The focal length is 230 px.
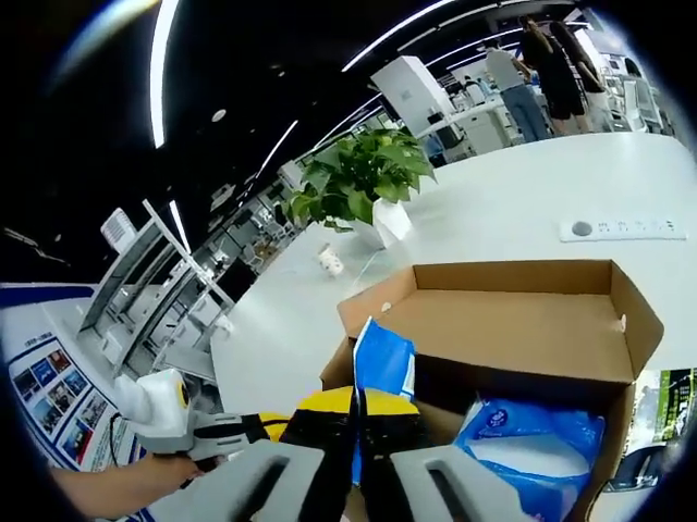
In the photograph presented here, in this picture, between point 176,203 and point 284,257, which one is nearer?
point 284,257

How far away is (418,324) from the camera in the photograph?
24.3 centimetres

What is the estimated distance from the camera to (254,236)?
17.498 feet

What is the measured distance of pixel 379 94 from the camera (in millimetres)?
4413

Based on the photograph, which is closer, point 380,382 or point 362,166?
point 380,382

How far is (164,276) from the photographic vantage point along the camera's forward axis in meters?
2.678

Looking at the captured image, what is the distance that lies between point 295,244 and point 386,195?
1118 millimetres

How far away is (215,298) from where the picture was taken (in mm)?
1986

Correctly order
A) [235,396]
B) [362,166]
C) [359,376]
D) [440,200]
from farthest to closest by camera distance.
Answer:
[440,200] → [235,396] → [362,166] → [359,376]

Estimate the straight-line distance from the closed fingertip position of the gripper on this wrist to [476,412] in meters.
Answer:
0.107

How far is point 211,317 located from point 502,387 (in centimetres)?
223.2

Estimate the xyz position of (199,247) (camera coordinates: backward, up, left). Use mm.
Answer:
(-4772, 833, 3914)

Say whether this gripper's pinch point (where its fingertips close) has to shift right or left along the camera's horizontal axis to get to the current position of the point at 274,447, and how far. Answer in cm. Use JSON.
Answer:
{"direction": "left", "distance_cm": 3.7}

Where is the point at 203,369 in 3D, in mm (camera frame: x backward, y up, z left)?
(-759, -372, 641)

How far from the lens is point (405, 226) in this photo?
596 millimetres

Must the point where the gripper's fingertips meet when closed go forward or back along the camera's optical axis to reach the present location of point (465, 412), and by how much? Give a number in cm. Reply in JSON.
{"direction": "forward", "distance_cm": 6.4}

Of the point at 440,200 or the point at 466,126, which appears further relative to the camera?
the point at 466,126

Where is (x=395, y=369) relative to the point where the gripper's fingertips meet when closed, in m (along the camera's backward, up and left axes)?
(-0.004, 0.001, -0.013)

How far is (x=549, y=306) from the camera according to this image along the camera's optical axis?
178mm

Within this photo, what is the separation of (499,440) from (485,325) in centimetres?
11.2

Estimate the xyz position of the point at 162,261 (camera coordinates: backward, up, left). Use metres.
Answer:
(-2.416, 0.272, 2.749)

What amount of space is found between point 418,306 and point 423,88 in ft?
17.369

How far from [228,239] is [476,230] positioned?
5.867 metres

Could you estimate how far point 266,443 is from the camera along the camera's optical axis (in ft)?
0.187

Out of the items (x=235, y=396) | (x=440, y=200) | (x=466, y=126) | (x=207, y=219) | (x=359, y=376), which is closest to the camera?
(x=359, y=376)

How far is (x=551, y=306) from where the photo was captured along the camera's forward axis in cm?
17.7

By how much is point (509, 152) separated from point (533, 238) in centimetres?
53.0
